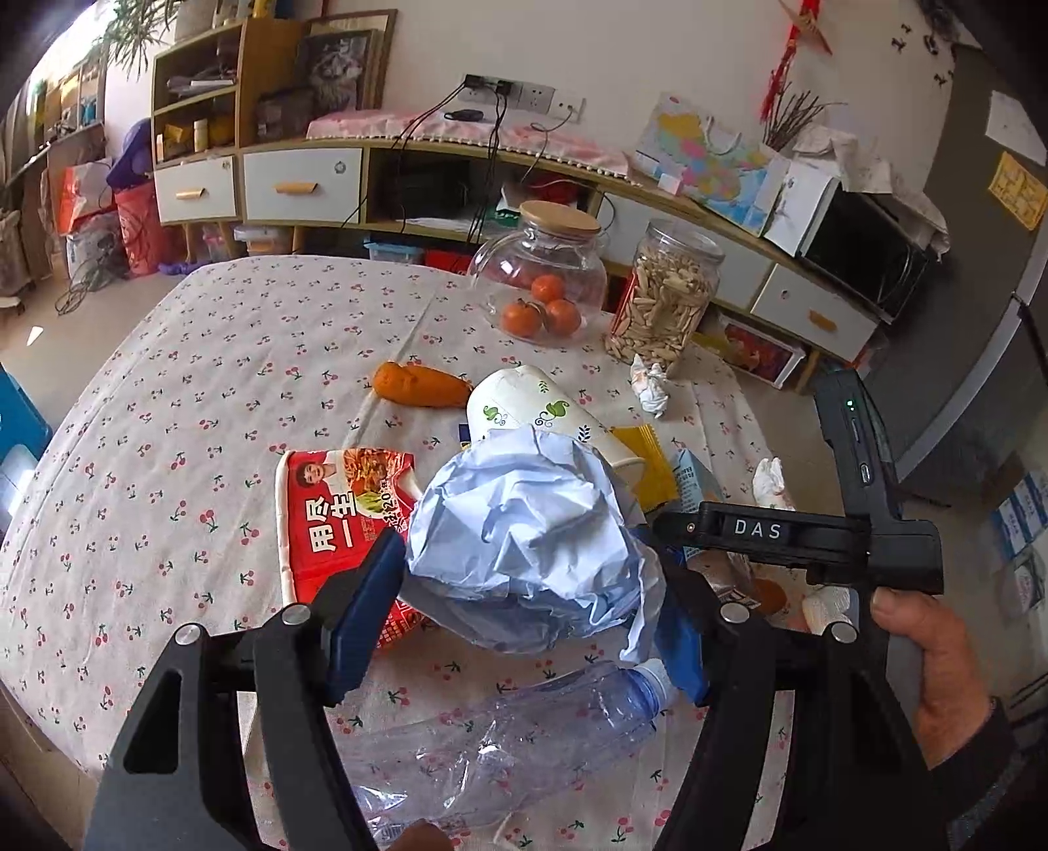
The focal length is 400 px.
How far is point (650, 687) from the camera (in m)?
0.170
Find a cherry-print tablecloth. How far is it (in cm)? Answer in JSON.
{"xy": [196, 392], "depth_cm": 27.3}
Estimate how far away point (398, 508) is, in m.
0.214
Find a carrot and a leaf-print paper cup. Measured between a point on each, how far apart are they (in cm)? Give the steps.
Carrot: at (419, 387), depth ≈ 30.7 cm
Leaf-print paper cup: at (530, 408), depth ≈ 20.0 cm
Difference across the image ≈ 8.6 cm
Depth difference = 30.7 - 20.0 = 10.7 cm
Straight-line distance = sqrt(difference across the image^2 + depth difference^2) = sqrt(8.6^2 + 10.7^2) = 13.7 cm
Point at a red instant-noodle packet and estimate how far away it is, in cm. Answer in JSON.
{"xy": [341, 516], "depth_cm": 20.4}
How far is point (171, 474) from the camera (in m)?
0.220
